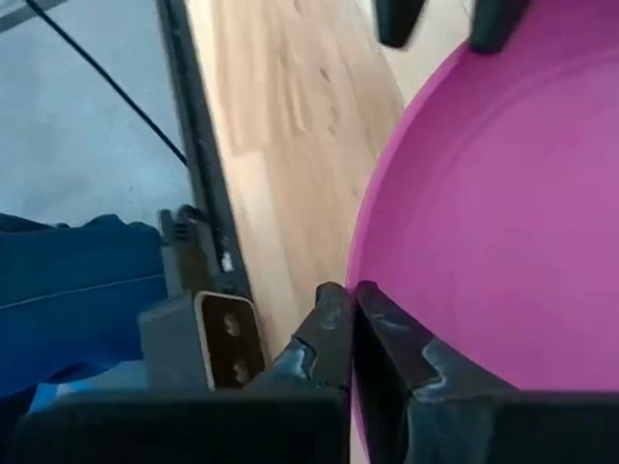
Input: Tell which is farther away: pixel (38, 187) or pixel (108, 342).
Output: pixel (38, 187)
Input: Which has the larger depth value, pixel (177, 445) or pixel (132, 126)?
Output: pixel (132, 126)
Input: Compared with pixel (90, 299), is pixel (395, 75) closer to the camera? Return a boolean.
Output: true
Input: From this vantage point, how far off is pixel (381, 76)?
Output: 20.5 cm
